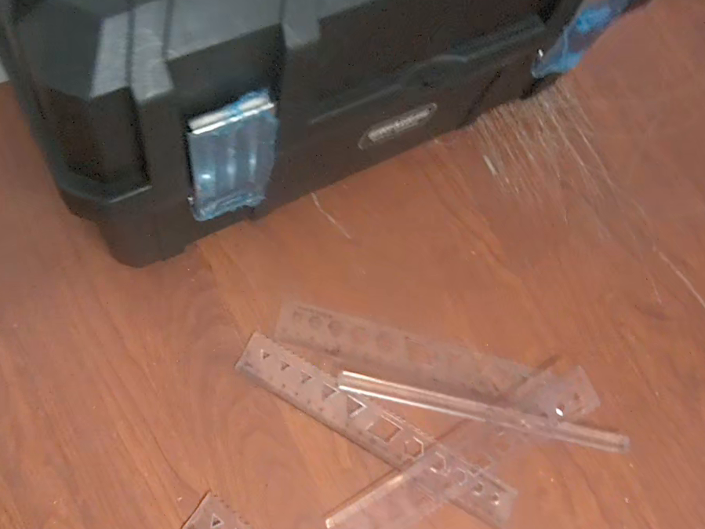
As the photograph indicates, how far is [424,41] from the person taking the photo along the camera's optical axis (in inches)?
12.34

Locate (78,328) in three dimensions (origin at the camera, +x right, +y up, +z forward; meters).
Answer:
(-0.186, -0.040, 0.333)

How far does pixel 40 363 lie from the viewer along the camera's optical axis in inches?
12.53

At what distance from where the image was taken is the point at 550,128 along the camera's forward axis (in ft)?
1.600

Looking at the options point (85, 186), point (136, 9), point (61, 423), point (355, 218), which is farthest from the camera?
point (355, 218)

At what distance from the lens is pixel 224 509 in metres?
0.313

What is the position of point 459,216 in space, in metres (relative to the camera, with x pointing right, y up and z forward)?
(0.080, 0.032, 0.435)

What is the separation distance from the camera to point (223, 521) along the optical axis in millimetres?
311

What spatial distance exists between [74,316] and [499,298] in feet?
1.010

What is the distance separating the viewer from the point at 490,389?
38.8cm

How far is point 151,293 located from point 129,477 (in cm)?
11.7

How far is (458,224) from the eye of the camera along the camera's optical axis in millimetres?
432

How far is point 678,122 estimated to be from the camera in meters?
0.525

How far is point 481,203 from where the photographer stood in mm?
444

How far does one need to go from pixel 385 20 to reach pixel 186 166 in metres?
0.119

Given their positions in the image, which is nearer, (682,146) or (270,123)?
(270,123)

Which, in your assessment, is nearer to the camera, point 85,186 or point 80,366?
point 85,186

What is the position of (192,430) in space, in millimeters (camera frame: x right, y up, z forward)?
(-106, -103, 327)

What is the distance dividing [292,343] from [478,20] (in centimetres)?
21.3

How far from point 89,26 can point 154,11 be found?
1.03 inches

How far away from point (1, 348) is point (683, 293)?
51.2 centimetres

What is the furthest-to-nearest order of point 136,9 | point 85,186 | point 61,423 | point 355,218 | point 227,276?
point 355,218 → point 227,276 → point 61,423 → point 85,186 → point 136,9

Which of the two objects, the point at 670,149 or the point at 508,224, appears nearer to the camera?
the point at 508,224
